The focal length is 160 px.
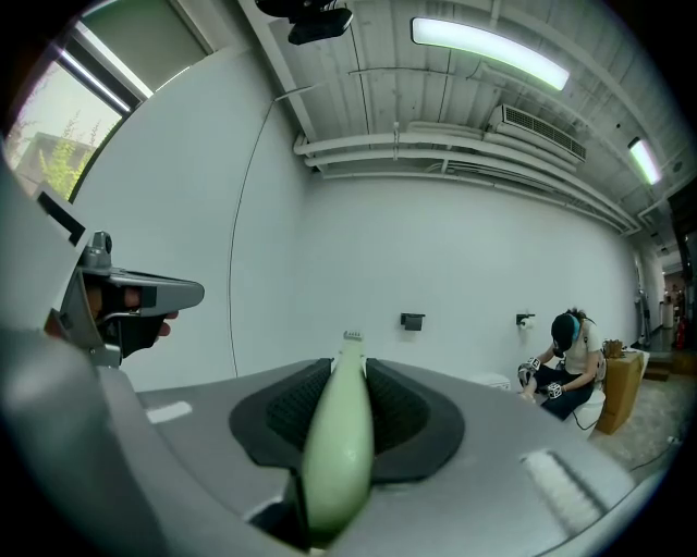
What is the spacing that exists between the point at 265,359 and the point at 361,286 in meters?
0.995

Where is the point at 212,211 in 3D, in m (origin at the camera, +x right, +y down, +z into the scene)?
(-0.708, -0.348, 0.680)

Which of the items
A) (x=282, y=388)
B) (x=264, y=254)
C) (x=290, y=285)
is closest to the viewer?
(x=282, y=388)

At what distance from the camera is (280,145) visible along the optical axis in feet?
3.709

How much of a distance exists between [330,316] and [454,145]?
6.307 feet

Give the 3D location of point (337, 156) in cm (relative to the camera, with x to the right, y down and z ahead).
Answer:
(-11.2, -120.2, 139.6)

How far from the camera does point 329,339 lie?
136.6cm

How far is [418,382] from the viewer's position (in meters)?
0.070

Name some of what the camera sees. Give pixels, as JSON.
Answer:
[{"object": "pale green toilet brush", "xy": [339, 435]}]

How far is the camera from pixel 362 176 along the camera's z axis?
1694mm

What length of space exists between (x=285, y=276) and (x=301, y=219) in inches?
26.18

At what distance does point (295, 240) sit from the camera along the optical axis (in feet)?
5.208

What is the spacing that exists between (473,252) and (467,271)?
200mm

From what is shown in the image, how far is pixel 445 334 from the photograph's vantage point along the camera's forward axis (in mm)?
1209

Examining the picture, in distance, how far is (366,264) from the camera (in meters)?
1.456

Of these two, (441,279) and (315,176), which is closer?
(441,279)

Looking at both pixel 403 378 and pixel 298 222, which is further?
pixel 298 222

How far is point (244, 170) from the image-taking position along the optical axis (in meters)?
0.838
